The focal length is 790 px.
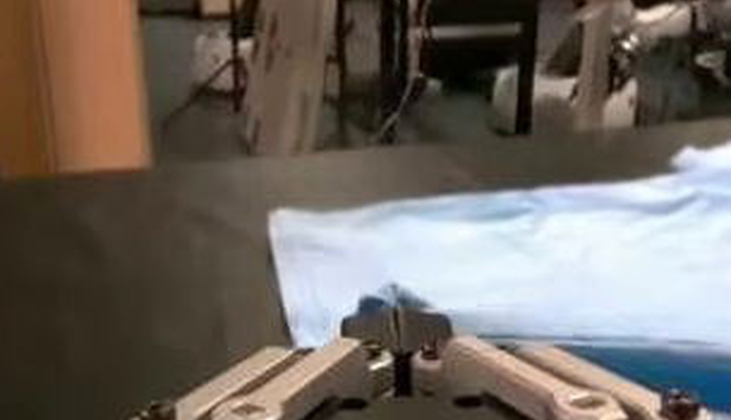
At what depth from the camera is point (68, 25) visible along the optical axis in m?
1.630

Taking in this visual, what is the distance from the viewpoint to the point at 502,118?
3294 millimetres

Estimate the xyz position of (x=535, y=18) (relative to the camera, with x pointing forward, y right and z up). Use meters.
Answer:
(2.501, 0.550, 0.621)

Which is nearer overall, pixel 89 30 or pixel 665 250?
pixel 665 250

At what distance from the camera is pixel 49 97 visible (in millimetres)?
1839

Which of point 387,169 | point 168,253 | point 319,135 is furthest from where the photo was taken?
point 319,135

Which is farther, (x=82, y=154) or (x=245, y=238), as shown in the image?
(x=82, y=154)

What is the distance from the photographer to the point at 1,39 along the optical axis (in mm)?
1726

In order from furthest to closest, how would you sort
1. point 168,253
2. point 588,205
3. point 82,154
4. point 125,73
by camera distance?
point 82,154, point 125,73, point 588,205, point 168,253

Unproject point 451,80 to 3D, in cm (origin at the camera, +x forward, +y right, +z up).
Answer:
(409.9, 45.3, 68.4)

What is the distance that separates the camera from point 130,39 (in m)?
1.426

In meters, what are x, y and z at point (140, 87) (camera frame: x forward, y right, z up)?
(1.467, -0.425, 0.231)

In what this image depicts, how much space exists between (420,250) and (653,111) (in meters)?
3.360

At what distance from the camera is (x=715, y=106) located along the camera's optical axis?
10.504 feet

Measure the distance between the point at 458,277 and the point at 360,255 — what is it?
6.1 cm

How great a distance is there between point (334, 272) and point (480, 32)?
3716 millimetres

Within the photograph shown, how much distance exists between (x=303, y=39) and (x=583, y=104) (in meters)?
1.007

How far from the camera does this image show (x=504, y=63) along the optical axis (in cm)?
404.3

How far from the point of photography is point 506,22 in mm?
3970

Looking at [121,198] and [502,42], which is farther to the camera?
[502,42]

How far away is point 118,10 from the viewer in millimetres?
1427

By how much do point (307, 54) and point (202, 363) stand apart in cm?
222.6

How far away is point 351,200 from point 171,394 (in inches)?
8.99
